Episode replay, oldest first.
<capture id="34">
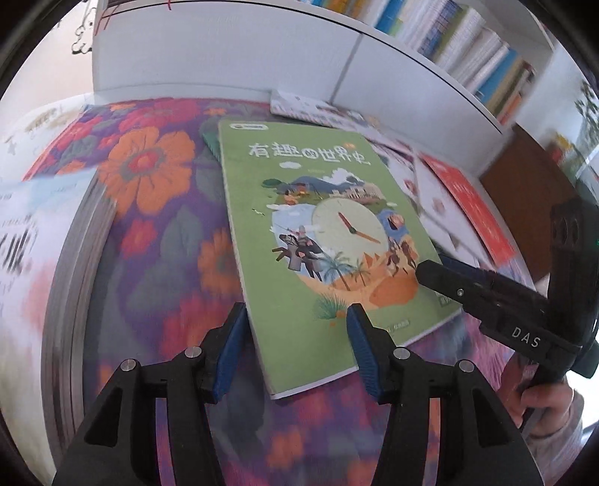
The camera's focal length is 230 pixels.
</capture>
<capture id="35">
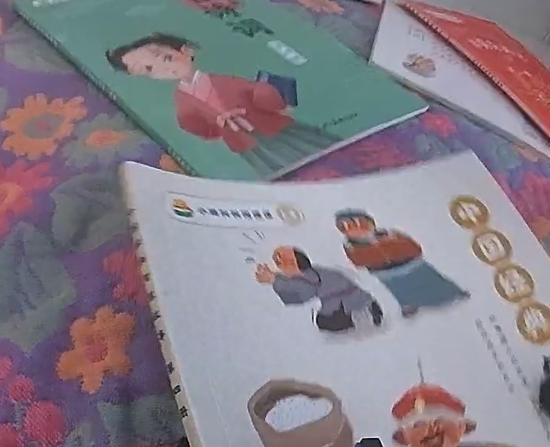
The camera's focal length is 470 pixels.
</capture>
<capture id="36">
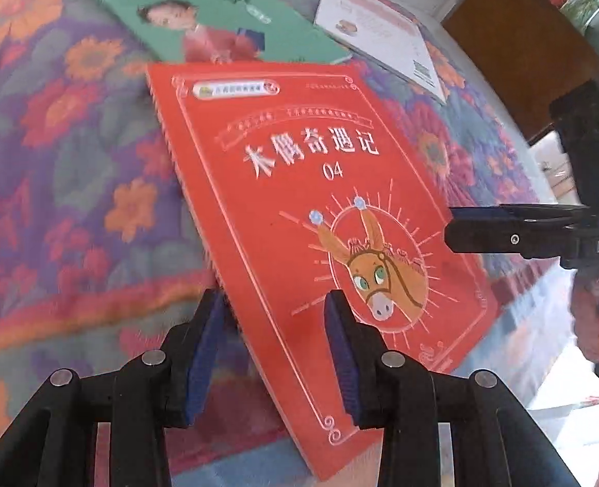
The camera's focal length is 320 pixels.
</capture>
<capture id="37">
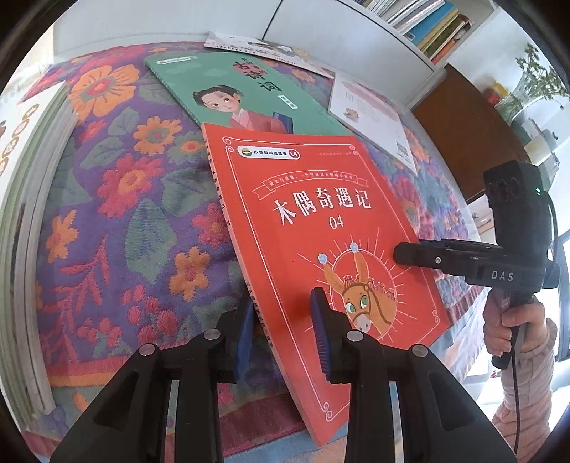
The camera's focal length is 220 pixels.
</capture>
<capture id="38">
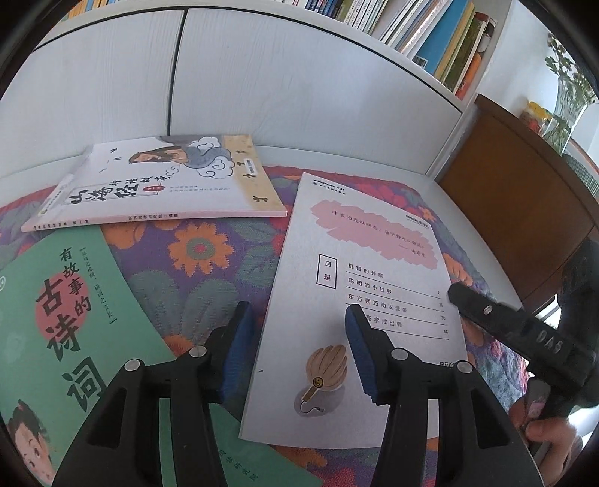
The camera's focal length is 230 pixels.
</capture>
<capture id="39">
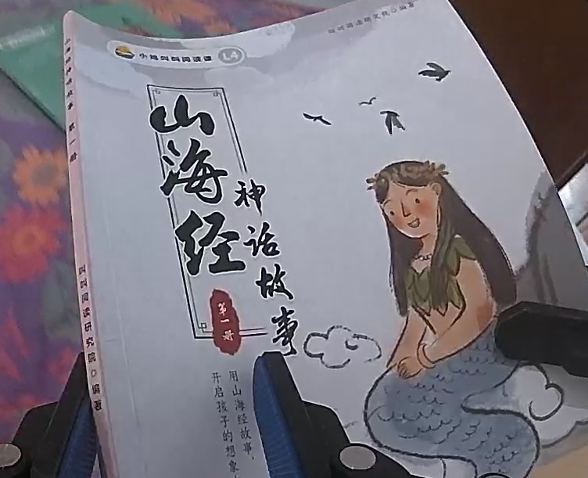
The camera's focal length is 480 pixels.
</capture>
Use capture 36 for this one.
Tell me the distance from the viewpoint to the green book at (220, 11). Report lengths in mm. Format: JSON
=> {"answer_mm": 197}
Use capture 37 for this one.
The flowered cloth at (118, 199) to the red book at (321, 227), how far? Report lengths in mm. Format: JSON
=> {"answer_mm": 138}
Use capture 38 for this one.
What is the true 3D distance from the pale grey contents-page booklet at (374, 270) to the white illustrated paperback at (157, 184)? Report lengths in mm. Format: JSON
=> {"answer_mm": 186}
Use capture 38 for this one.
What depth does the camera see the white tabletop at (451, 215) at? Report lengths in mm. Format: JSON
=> {"answer_mm": 308}
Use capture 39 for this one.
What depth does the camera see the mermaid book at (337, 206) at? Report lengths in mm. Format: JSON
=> {"answer_mm": 165}
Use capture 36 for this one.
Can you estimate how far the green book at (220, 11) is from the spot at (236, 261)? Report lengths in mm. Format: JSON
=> {"answer_mm": 207}
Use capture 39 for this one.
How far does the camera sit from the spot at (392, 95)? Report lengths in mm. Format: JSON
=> {"answer_mm": 196}
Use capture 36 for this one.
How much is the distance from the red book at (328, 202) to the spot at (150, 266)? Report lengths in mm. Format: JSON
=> {"answer_mm": 92}
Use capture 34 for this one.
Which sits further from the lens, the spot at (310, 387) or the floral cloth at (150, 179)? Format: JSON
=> {"answer": "floral cloth at (150, 179)"}
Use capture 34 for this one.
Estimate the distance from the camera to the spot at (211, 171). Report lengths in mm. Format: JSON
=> {"answer_mm": 170}
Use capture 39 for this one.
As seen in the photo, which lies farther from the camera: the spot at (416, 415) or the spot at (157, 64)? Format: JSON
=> {"answer": "spot at (157, 64)"}
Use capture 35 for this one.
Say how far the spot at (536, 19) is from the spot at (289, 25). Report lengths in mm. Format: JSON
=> {"answer_mm": 500}
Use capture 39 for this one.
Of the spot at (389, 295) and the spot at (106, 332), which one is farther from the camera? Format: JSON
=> {"answer": "spot at (389, 295)"}
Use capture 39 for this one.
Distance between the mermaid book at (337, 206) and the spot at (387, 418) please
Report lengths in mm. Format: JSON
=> {"answer_mm": 72}
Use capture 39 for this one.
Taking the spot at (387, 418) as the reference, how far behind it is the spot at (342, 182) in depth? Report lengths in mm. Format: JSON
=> {"answer_mm": 34}
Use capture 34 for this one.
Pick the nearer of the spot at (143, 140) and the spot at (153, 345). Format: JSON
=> {"answer": "spot at (153, 345)"}
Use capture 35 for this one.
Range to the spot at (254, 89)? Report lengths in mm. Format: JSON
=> {"answer_mm": 236}
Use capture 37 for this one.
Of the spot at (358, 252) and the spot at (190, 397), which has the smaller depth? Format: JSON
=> {"answer": "spot at (190, 397)"}
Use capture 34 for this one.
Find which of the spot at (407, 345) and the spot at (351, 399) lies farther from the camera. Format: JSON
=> {"answer": "spot at (407, 345)"}
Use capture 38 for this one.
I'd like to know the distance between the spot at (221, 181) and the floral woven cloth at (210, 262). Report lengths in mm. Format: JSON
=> {"answer_mm": 83}
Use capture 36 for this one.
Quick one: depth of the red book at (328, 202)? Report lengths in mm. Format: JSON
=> {"answer_mm": 160}
